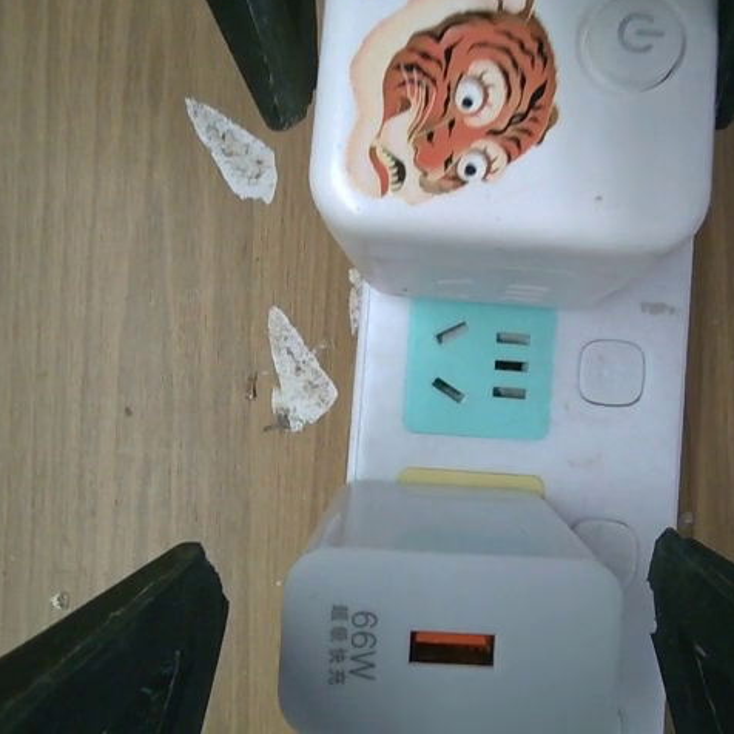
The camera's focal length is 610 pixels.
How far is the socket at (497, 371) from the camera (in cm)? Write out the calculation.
True size ≈ 3.3 cm
Edges: (408, 365), (551, 375)
Size in the image = √((551 − 408)² + (375 − 365)²) = 143 px
Distance from the camera = focal length × true size / size in the image = 610 × 3.3 / 143 = 14.1 cm
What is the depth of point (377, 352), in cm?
13.9
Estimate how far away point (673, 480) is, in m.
0.142
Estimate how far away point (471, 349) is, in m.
0.140
